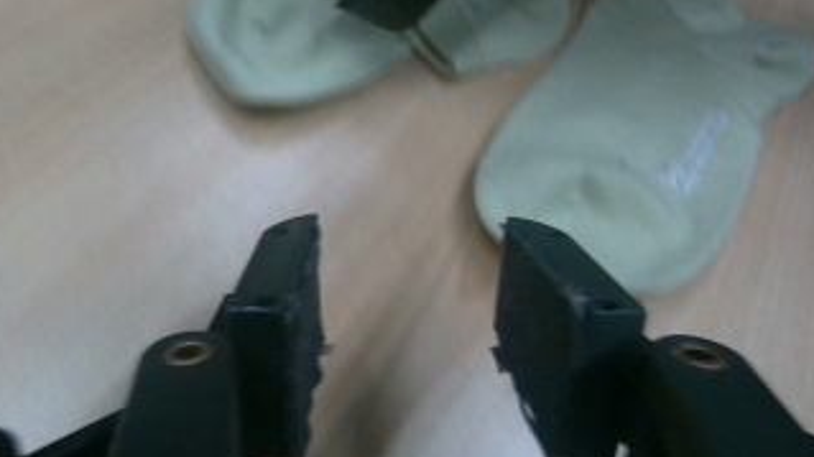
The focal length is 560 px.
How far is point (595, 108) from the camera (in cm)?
19.3
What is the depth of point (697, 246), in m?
0.165
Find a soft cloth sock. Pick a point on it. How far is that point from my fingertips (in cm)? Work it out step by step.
Where the fingertips would meet: pixel (407, 282), depth ~ 11.4 cm
Soft cloth sock: pixel (621, 159), depth ~ 18.0 cm
Forward = object depth - fingertip depth = 18.0 - 11.4 = 6.6 cm
Right of the fingertips ~ 7.6 cm
Down from the fingertips ~ -3.6 cm
Distance = sqrt(forward**2 + right**2 + down**2) = sqrt(6.6**2 + 7.6**2 + (-3.6)**2) = 10.7 cm
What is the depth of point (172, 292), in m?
0.136
